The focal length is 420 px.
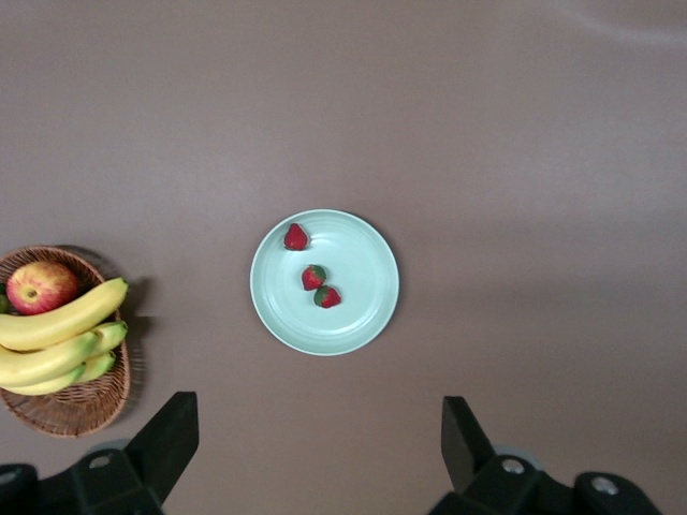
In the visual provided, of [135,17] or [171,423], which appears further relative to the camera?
[135,17]

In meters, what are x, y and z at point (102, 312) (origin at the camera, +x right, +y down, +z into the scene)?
(-0.315, 0.065, 0.533)

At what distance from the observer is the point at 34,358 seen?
512 millimetres

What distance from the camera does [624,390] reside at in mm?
580

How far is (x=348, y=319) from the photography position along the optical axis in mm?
581

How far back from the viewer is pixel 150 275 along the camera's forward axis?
1.946 ft

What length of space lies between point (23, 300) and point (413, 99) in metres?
0.569

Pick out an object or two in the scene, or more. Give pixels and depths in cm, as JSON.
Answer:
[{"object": "red-yellow apple", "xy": [41, 288], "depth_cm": 52.9}, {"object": "brown wicker basket", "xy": [75, 402], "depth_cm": 61.7}]

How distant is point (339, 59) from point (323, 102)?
0.058 metres

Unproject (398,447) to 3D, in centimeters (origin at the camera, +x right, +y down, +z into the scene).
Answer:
(7.6, 27.3, 60.8)

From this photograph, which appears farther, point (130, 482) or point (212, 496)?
point (212, 496)

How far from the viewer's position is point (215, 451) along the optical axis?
625mm

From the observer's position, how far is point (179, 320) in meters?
0.601

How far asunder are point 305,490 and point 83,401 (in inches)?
14.14

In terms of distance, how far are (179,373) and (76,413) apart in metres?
0.166

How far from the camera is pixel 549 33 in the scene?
527mm

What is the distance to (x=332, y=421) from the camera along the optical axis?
1.995ft

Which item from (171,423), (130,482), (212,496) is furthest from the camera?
(212,496)
